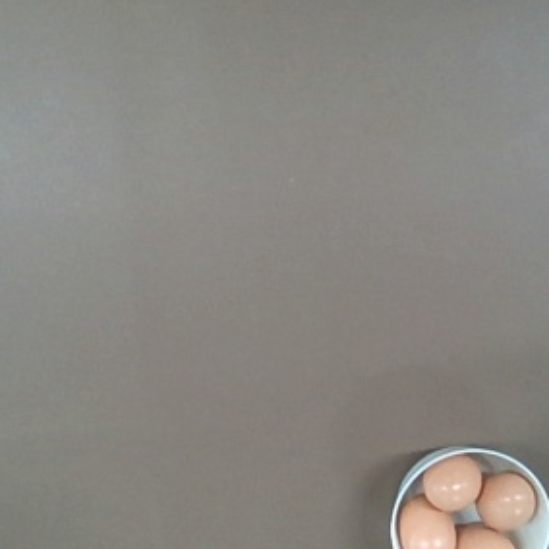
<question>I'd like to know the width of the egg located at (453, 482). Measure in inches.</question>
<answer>1.7</answer>
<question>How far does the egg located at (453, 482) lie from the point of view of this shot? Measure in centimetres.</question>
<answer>54.3</answer>
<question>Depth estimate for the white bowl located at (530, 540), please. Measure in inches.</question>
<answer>22.1</answer>
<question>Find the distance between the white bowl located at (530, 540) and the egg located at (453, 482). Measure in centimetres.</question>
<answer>8.2</answer>
